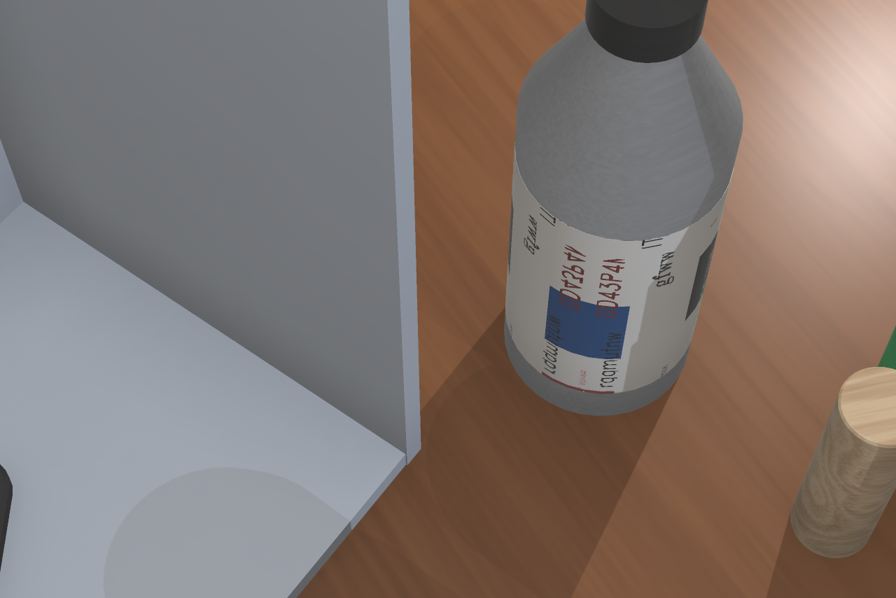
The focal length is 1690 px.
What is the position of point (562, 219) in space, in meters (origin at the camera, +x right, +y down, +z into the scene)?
(0.031, -0.022, 0.461)

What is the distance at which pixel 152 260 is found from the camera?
0.544 m

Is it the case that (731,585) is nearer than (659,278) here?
No

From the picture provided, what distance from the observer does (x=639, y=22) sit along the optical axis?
0.410 m

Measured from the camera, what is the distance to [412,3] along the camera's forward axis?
63.7cm

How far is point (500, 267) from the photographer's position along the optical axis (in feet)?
1.887

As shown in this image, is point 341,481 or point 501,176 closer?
point 341,481

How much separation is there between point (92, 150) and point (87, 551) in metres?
0.121

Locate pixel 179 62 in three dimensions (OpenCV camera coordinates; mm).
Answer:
(-68, -60, 430)

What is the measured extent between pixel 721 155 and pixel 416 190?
0.166 meters

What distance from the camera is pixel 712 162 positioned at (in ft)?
1.465

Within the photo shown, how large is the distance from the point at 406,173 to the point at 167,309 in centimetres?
17.4

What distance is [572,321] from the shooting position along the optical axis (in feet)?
1.640

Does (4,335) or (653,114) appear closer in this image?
(653,114)

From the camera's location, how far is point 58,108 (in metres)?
0.502

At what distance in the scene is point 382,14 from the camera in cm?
35.6

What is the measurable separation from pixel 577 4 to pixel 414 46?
6.4cm
